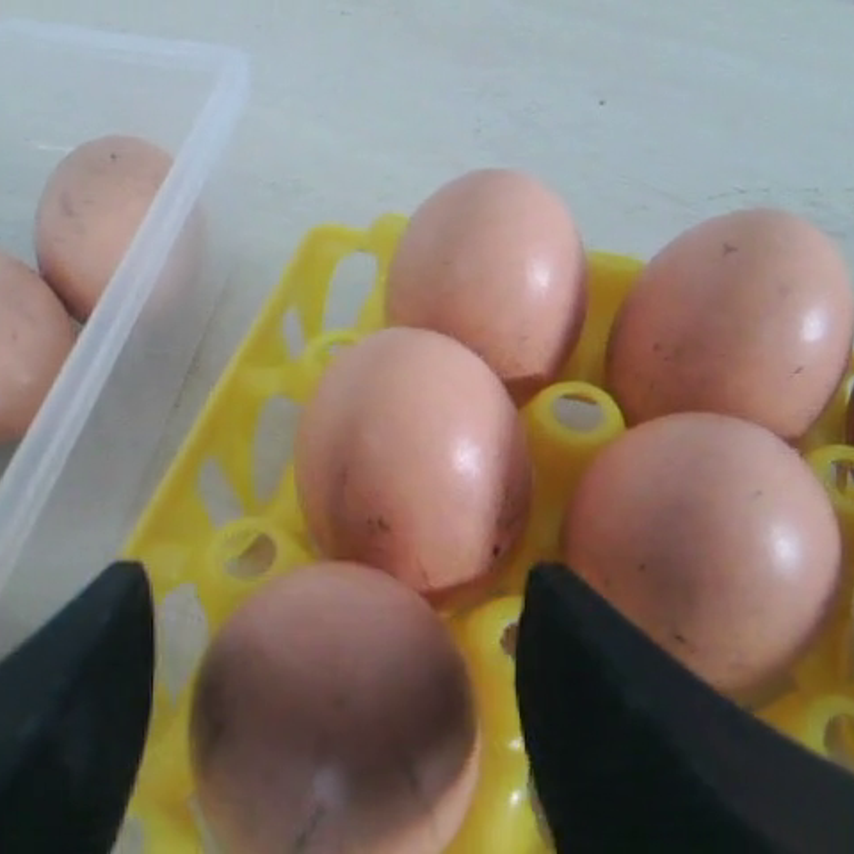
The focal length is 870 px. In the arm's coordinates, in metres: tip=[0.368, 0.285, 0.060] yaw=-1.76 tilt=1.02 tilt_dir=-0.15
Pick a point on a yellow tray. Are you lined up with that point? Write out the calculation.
Yellow tray: at (248, 552)
Spot straight below the gripper: (339, 622)
Gap right in the image ≈ -0.016 m
Gap up in the image ≈ 0.020 m
Image right, in the arm's axes = (cos(yaw), sin(yaw)) = (cos(-1.76), sin(-1.76)) = (-0.188, -0.982)
Image up, in the arm's axes = (-sin(yaw), cos(yaw)) = (0.982, -0.188)
Move = gap right × image right + gap up × image up = -0.016 × (-0.188, -0.982) + 0.020 × (0.982, -0.188) = (0.023, 0.012) m
New position = tip + move = (0.368, 0.285) + (0.023, 0.012) = (0.391, 0.297) m
Length of the move = √(0.023² + 0.012²) = 0.026 m
Lined up (within 0.02 m)? 0.026 ≥ 0.02, so no
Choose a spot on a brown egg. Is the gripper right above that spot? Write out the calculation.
Brown egg: at (333, 710)
Spot straight below the gripper: (339, 622)
Gap right in the image ≈ 0.000 m
Gap up in the image ≈ -0.014 m
Image right, in the arm's axes = (cos(yaw), sin(yaw)) = (cos(-1.76), sin(-1.76)) = (-0.188, -0.982)
Image up, in the arm's axes = (-sin(yaw), cos(yaw)) = (0.982, -0.188)
Move = gap right × image right + gap up × image up = 0.000 × (-0.188, -0.982) + (-0.014) × (0.982, -0.188) = (-0.014, 0.003) m
New position = tip + move = (0.368, 0.285) + (-0.014, 0.003) = (0.354, 0.288) m
Length of the move = √((-0.014)² + 0.003²) = 0.014 m
Lined up (within 0.02 m)? 0.014 < 0.02, so yes
